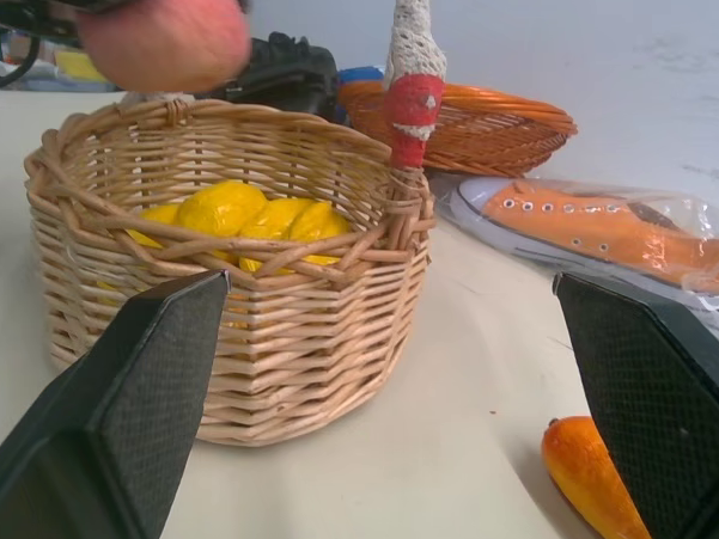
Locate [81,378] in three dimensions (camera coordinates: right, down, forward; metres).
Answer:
(-0.036, 0.014, 0.060)

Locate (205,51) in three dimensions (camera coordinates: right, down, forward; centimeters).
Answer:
(-6.0, -8.5, 18.1)

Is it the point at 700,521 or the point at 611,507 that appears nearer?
the point at 700,521

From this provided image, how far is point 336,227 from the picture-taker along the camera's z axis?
0.314m

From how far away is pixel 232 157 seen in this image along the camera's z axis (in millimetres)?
333

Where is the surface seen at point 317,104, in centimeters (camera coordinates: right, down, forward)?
(-5.0, -20.0, 56.9)

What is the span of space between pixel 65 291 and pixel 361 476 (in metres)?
0.149

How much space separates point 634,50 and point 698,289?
0.394m

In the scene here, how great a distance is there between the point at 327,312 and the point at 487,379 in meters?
0.148

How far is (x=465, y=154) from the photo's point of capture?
502 millimetres

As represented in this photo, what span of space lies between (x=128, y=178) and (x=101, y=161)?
25 millimetres

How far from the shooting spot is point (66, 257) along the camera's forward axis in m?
0.179

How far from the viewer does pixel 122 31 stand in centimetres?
16.8

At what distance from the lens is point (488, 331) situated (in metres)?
0.340

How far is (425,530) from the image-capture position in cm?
19.5

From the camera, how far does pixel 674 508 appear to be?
2.57 inches

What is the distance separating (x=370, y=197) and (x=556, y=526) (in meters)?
0.218

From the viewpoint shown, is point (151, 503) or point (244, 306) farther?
point (244, 306)

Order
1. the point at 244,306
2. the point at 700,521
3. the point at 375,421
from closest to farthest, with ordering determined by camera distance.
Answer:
the point at 700,521
the point at 244,306
the point at 375,421

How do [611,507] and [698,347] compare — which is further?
[611,507]

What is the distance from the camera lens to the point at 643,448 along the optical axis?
0.235 ft

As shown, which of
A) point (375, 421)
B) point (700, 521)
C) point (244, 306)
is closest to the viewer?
point (700, 521)

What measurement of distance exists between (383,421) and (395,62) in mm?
170
